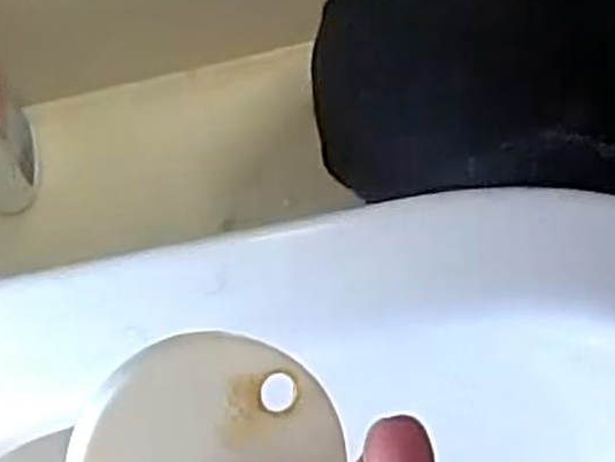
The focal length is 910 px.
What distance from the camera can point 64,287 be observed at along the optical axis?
0.998 feet

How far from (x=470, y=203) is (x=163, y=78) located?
19.01 inches

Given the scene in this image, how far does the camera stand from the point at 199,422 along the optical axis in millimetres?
190

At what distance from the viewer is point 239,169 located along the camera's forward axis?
0.767 metres

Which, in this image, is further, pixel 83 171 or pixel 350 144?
pixel 83 171

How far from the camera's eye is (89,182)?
749mm

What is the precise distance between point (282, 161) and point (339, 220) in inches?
17.98

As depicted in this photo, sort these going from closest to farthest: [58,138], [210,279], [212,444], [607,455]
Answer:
[212,444] → [210,279] → [607,455] → [58,138]

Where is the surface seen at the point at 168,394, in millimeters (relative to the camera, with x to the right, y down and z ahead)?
(-29, 34, 187)

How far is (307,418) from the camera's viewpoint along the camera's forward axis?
0.650 ft

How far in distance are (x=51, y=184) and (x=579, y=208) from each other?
52.0 cm

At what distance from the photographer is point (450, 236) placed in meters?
0.319

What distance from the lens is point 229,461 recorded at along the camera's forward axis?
0.193 m

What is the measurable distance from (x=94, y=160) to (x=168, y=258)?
464 mm

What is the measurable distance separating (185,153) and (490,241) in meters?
0.478

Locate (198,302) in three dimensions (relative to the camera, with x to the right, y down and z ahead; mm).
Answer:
(-37, 25, 307)

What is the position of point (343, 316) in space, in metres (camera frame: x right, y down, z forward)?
(0.012, 0.030, 0.313)

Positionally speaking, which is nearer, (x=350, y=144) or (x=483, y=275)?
(x=483, y=275)

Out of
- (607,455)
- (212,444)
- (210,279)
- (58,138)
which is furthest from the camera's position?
(58,138)

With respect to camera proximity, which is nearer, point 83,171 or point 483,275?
point 483,275

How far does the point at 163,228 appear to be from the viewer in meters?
0.758

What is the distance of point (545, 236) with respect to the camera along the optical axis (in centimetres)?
32.1
